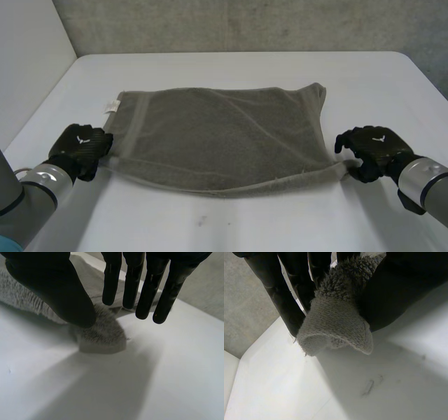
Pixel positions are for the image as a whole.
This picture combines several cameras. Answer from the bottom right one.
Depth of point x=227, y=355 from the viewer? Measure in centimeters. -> Looks like 57.4 centimeters.
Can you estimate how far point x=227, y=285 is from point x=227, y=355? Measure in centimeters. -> About 24.7 centimeters apart.
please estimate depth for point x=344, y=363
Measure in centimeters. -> It's roughly 19.0 centimeters from the lens.
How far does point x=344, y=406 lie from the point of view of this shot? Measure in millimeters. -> Its depth is about 150 millimeters.
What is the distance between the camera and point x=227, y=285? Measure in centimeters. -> About 55.0 centimeters.
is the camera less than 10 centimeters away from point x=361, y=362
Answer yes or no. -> No
